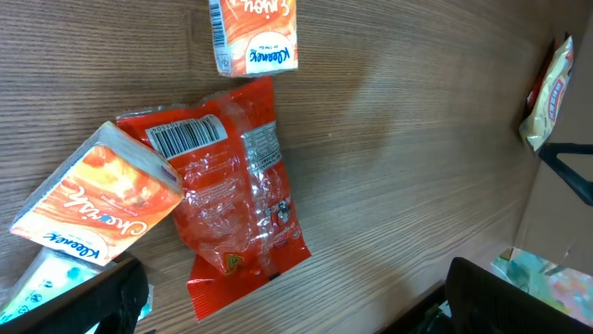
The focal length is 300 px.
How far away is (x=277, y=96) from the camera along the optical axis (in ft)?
0.81

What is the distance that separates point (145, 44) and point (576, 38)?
916 millimetres

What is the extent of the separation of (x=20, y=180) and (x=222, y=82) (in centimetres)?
13.1

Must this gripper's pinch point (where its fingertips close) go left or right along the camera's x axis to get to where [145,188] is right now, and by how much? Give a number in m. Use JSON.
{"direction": "left", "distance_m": 0.078}

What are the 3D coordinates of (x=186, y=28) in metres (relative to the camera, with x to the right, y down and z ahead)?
(-0.071, -0.090, 0.192)

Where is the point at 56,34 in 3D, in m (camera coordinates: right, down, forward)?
(-0.126, -0.070, 0.156)

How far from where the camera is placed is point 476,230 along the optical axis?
2.124 ft

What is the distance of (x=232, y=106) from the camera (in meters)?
0.21

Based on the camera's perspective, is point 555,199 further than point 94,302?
Yes

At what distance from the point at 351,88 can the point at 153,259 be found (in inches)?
9.05

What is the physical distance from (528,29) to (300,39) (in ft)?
1.63

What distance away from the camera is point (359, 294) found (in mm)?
422

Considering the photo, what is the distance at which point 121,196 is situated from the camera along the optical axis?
0.15 metres

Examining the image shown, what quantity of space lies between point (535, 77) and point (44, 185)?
0.78 m

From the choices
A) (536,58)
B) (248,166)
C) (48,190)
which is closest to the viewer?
(48,190)

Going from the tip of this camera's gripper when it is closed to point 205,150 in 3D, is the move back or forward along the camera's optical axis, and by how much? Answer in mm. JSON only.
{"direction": "forward", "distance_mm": 92}

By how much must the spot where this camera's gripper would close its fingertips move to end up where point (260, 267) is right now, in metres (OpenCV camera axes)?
(-0.029, 0.048, 0.150)

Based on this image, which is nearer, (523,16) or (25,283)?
(25,283)

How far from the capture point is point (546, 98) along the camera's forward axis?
590 mm

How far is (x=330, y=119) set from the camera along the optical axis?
29.1 centimetres

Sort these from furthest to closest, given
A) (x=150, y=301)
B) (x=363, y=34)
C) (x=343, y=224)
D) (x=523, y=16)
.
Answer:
(x=523, y=16) → (x=343, y=224) → (x=363, y=34) → (x=150, y=301)

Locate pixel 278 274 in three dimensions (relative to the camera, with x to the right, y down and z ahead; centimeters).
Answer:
(-1.6, 9.1, 25.8)

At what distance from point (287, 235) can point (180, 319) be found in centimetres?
11.5

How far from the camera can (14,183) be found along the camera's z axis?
162 mm

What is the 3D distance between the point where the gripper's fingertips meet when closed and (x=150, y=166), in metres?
0.11

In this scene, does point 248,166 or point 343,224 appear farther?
point 343,224

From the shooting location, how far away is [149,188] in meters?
0.16
